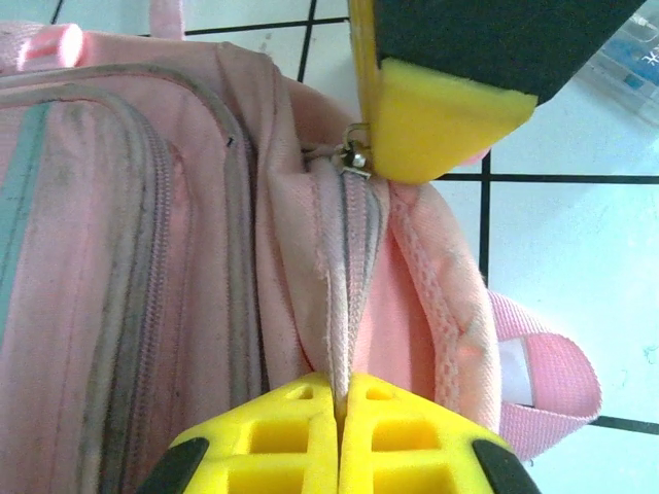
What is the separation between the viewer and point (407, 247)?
0.376ft

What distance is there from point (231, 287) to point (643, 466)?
0.16 meters

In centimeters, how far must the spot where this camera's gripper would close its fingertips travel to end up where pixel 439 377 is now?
3.2

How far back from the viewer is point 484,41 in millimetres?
72

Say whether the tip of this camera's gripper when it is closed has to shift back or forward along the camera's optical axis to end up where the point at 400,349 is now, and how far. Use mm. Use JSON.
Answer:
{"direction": "forward", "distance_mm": 21}

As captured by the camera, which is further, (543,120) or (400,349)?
(543,120)

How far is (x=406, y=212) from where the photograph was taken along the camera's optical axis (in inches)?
4.46

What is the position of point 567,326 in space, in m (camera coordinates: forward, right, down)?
(0.164, 0.098, 0.031)

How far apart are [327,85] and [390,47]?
0.16m

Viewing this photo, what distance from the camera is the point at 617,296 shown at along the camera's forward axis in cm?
16.3

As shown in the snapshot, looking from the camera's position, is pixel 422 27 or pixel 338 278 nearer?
pixel 422 27

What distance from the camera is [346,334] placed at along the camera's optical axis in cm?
9.0

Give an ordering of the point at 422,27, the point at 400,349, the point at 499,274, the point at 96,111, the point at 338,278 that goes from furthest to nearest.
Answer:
1. the point at 499,274
2. the point at 96,111
3. the point at 400,349
4. the point at 338,278
5. the point at 422,27

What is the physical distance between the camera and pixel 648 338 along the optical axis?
15.6 cm

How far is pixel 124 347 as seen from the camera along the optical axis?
4.60 inches

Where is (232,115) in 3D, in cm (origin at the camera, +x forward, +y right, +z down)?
(13.4, -3.1, -4.4)

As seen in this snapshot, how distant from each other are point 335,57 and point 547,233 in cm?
14.6

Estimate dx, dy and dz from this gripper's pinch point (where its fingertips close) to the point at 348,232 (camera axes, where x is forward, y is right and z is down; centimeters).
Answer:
(0.5, 0.4, -3.8)

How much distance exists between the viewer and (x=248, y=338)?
0.364 feet

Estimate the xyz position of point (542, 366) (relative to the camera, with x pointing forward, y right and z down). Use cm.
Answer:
(15.5, 8.2, 4.5)

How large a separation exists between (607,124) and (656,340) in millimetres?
96

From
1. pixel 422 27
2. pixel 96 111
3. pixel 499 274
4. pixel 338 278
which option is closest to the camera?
pixel 422 27

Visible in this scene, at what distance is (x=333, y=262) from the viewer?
0.310ft

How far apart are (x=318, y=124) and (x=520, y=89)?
0.07 m

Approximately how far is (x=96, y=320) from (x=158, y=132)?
6.8 centimetres

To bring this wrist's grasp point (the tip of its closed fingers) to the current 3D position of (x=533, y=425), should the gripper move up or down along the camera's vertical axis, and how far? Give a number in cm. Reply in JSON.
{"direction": "down", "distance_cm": 2.9}
